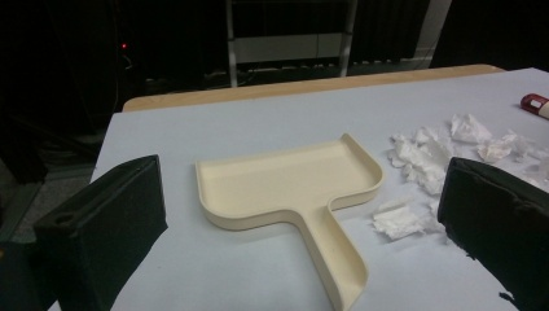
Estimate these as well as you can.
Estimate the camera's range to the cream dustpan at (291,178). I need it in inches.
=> 11in.
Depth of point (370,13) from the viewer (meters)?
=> 2.22m.
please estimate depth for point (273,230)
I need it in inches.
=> 9in.
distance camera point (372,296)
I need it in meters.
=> 0.19m.
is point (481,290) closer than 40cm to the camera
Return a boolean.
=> True
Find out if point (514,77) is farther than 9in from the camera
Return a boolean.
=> True
